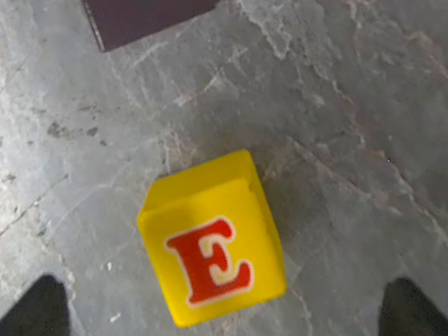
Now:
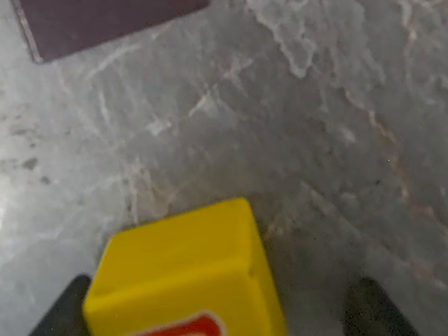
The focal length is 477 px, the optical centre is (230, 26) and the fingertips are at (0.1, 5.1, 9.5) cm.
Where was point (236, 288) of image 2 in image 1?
[241, 198]
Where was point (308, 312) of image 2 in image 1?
[299, 237]
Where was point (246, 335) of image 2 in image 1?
[249, 233]
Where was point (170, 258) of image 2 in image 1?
[195, 186]
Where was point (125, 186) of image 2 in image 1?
[161, 145]
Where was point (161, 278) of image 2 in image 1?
[190, 196]
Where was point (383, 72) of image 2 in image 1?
[340, 52]
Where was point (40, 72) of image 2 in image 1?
[99, 64]
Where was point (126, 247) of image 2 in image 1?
[163, 185]
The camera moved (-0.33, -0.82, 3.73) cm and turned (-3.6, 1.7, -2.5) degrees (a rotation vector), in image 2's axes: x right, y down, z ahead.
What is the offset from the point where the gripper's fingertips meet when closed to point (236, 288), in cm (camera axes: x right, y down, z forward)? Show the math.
Match in image 1: (241, 198)
Lens distortion: small
Corrected for the turn = (241, 198) rotated by (3.6, -1.7, 2.5) degrees = (220, 165)
Parallax in y = 165 - 288 = -123 px
Pixels from centre = 165 - 26 = 139 px
Depth = (focal length * move down - pixels from centre * move ahead) / parallax = (477 * (-0.82) - 139 * 3.73) / (-123) = (-391.14 - 518.47) / (-123) = -909.61 / (-123) = 7.4 cm
Right of the camera ~ 0.1 cm
Down from the camera ~ 3.8 cm
Offset = (right, down, depth) - fingertips = (0.1, 3.8, 7.4) - (0.1, 5.1, 9.5) = (0.0, -1.3, -2.1) cm
Between the fingers? no
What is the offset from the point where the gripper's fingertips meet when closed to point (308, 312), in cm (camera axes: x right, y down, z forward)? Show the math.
Match in image 1: (299, 237)
Lens distortion: small
Corrected for the turn = (299, 237) rotated by (3.6, -1.7, 2.5) degrees = (275, 204)
Parallax in y = 204 - 312 = -108 px
Pixels from centre = 204 - 26 = 178 px
Depth = (focal length * move down - pixels from centre * move ahead) / parallax = (477 * (-0.82) - 178 * 3.73) / (-108) = (-391.14 - 663.94) / (-108) = -1055.08 / (-108) = 9.8 cm
Right of the camera ~ 1.6 cm
Down from the camera ~ 5.5 cm
Offset = (right, down, depth) - fingertips = (1.6, 5.5, 9.8) - (0.1, 5.1, 9.5) = (1.5, 0.4, 0.3) cm
Between the fingers? yes
